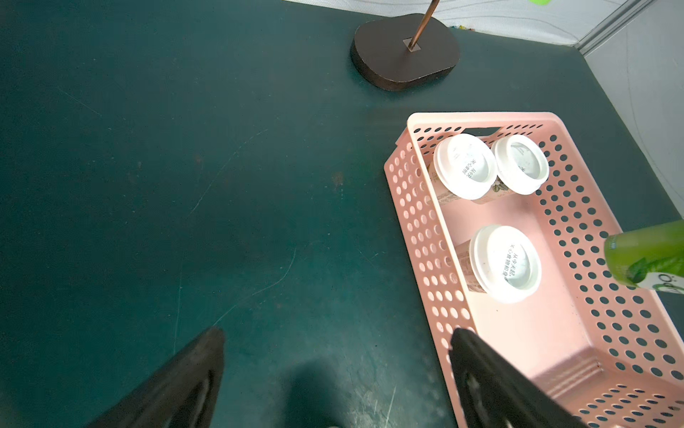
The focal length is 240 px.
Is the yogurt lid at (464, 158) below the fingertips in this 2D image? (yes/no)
no
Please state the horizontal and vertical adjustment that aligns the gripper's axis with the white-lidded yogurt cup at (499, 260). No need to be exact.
16 centimetres to the right; 6 centimetres down
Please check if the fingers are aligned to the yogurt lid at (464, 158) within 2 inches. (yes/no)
no
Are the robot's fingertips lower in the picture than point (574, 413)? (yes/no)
no
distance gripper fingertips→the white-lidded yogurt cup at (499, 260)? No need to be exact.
21 centimetres
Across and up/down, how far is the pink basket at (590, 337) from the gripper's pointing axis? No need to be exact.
33 centimetres to the right; 20 centimetres down
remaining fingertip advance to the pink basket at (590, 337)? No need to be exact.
15 centimetres
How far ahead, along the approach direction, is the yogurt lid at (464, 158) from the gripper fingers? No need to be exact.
20 centimetres
